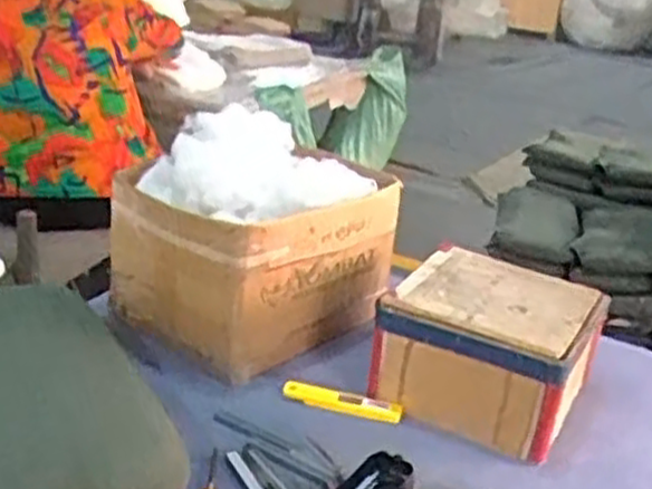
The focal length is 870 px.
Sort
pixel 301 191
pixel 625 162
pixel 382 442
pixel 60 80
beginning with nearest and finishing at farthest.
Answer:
pixel 382 442 → pixel 301 191 → pixel 60 80 → pixel 625 162

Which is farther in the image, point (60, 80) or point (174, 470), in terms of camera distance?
point (60, 80)

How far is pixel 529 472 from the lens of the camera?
0.899 meters

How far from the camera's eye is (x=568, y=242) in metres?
2.279

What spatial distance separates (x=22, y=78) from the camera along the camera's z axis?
6.505 ft

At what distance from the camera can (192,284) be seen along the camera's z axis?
94.6cm

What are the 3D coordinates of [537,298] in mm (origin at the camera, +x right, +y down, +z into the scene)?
(245, 63, 1006)

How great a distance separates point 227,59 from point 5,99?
67.4 centimetres

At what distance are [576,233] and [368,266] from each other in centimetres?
133.5

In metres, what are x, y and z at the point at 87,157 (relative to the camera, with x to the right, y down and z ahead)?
(-0.566, -0.205, 2.061)

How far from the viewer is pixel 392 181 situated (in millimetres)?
1095

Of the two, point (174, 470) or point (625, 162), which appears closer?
point (174, 470)

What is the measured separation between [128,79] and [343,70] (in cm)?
87.5

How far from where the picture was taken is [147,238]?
102.8cm

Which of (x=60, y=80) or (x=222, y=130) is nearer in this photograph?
(x=222, y=130)

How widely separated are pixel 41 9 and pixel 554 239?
1381 millimetres

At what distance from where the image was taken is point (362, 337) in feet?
3.843

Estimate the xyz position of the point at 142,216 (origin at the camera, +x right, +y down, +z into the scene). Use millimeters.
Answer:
(-216, -34, 1024)

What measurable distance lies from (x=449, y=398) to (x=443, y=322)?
0.275ft

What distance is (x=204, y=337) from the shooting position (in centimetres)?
101.1

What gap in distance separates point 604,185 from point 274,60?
104.7cm

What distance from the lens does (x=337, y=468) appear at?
0.857 metres

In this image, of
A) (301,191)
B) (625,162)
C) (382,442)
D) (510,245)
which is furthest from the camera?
(625,162)
